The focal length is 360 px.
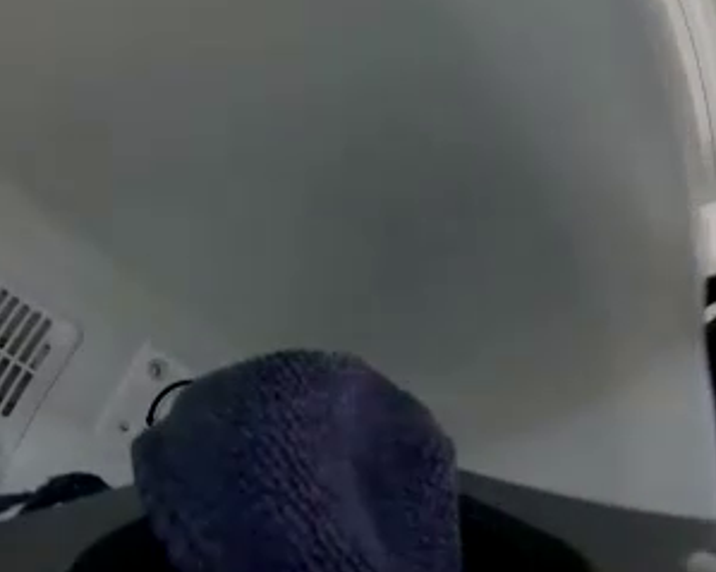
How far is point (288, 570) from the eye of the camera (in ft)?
0.211

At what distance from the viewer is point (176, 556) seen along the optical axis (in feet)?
0.222

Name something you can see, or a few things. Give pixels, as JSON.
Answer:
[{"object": "dark-blue knitted cloth", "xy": [300, 496]}]

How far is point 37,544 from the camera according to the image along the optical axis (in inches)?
2.33

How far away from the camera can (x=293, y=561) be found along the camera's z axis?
65mm
